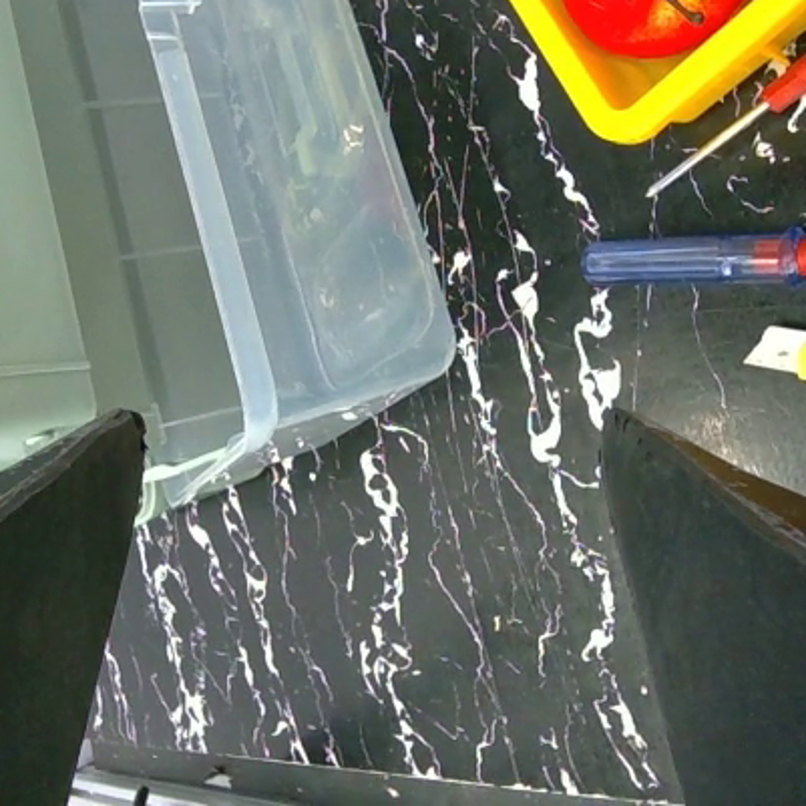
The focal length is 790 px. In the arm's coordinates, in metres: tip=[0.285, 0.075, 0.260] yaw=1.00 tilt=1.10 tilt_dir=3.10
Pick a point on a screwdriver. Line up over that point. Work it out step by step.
Screwdriver: at (698, 260)
Going straight down, the gripper lands at: (797, 378)
Offset right in the image ≈ -0.034 m
Offset up in the image ≈ 0.049 m
Image right, in the arm's axes = (cos(yaw), sin(yaw)) = (cos(1.00), sin(1.00)) = (0.540, 0.841)
Image up, in the arm's axes = (-sin(yaw), cos(yaw)) = (-0.841, 0.540)
Move = offset right × image right + offset up × image up = -0.034 × (0.540, 0.841) + 0.049 × (-0.841, 0.540) = (-0.060, -0.002) m
Goal = tip + move = (0.285, 0.075) + (-0.060, -0.002) = (0.225, 0.073) m
Length of the move = √((-0.060)² + (-0.002)²) = 0.060 m
Lined up before the move (within 0.02 m)? 0.060 ≥ 0.02, so no
